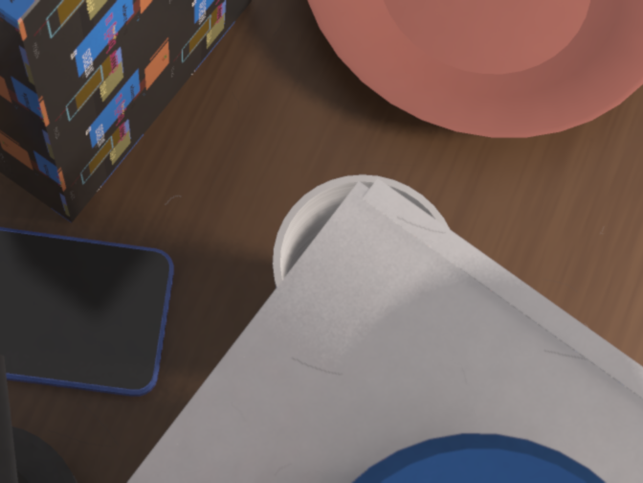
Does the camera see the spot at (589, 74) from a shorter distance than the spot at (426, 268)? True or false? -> False
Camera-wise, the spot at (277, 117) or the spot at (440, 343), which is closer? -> The spot at (440, 343)
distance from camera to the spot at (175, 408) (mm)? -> About 630 mm
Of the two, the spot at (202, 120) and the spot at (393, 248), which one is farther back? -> The spot at (202, 120)
